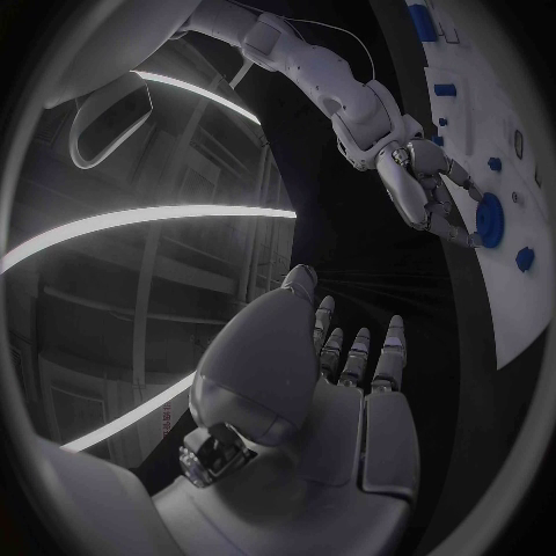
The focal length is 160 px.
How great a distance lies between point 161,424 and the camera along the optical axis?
149.5 cm

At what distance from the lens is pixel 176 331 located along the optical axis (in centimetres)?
197.2

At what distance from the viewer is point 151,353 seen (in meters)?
1.681

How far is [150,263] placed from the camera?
1.400 metres

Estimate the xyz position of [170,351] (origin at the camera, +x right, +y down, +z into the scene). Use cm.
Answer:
(-161.2, 87.7, 189.4)

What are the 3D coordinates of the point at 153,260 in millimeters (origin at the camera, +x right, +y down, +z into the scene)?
(-1422, -154, 1426)

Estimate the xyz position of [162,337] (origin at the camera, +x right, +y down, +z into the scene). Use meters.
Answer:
(-1.684, 0.693, 1.824)

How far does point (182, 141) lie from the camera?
1.700m

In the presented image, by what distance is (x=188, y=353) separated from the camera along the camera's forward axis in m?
2.078

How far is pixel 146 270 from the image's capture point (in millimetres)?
1371

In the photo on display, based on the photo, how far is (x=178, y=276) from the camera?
5.392 feet

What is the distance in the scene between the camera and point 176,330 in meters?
1.972
